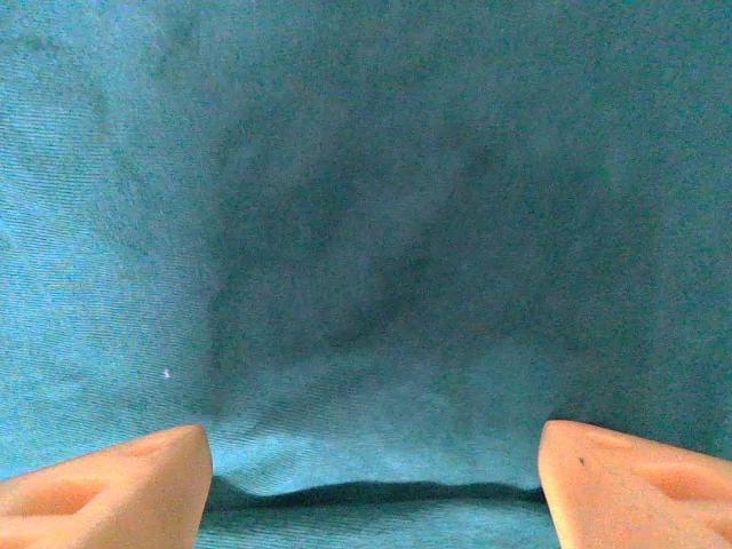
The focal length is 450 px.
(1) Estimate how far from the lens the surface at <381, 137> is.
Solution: 90 mm
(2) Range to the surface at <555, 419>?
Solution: 96 mm
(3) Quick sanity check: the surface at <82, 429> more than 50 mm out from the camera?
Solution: yes
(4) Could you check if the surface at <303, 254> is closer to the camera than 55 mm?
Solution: no
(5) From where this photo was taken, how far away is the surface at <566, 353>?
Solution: 93 mm
